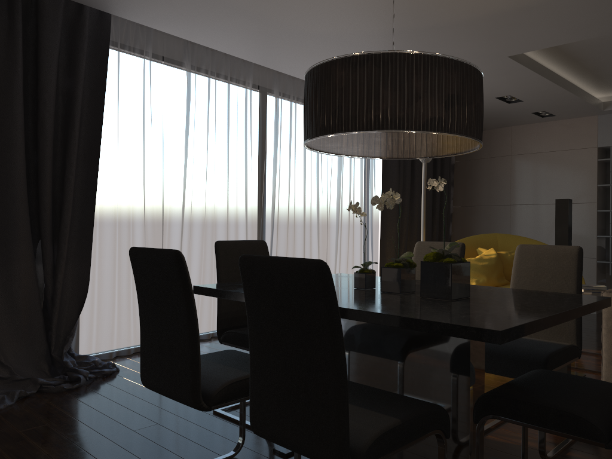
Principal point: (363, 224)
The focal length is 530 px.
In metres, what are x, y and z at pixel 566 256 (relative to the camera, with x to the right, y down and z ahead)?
(1.07, 0.17, 2.78)

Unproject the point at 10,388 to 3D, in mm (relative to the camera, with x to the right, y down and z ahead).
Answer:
(-2153, 998, 3202)

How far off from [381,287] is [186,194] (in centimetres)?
291

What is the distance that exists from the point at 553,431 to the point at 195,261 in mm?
3736

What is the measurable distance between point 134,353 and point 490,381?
2830 millimetres

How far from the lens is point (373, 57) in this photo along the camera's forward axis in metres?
2.01

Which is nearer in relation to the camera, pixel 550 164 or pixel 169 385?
pixel 169 385

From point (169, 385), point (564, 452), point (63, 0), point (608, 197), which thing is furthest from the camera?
point (608, 197)

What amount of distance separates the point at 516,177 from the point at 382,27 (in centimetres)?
411

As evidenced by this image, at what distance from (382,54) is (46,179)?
271 centimetres

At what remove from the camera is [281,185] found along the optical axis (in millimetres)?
5657

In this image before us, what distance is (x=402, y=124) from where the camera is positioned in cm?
199

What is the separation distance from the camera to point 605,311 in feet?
11.2

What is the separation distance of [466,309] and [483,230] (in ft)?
19.7

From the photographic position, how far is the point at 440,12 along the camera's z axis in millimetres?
3527

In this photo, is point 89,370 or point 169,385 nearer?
point 169,385

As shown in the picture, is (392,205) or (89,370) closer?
(392,205)

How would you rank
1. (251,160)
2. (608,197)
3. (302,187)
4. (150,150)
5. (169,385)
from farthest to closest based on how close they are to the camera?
(608,197)
(302,187)
(251,160)
(150,150)
(169,385)

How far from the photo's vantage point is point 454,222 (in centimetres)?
815

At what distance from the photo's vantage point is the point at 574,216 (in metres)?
6.79

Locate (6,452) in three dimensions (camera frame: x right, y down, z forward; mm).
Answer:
(-1637, 1044, 2409)

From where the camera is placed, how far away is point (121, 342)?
4178 mm

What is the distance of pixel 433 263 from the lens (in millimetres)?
2143
